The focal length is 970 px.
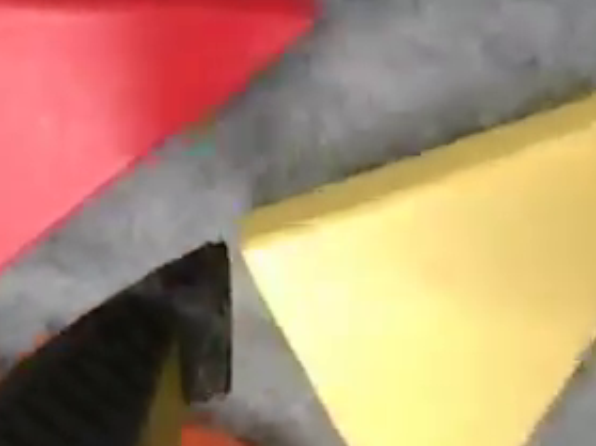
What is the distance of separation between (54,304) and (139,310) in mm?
38

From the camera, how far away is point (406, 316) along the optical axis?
0.436ft

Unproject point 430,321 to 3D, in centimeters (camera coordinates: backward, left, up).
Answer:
(-13.3, -1.8, -1.3)

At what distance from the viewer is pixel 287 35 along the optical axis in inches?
4.30

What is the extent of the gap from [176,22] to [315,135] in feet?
0.090

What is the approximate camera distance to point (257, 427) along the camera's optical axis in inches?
6.45

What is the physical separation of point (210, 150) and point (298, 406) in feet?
0.174

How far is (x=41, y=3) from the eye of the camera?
0.107 metres

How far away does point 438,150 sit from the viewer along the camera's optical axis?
12.4 cm

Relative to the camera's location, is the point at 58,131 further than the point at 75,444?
Yes

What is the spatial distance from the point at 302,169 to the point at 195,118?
0.020 m

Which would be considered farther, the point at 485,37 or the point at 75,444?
the point at 485,37

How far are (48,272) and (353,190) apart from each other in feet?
0.159

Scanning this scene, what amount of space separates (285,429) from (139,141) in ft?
0.219

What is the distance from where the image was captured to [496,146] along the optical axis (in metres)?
0.120

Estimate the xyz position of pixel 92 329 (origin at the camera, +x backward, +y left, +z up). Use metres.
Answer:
(-0.110, 0.023, -0.012)

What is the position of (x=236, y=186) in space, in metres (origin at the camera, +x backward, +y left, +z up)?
(-0.133, 0.009, 0.005)

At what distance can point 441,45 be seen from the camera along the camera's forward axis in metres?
0.119

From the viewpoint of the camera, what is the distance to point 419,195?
4.79 inches

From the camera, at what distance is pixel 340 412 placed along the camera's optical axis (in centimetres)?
14.3
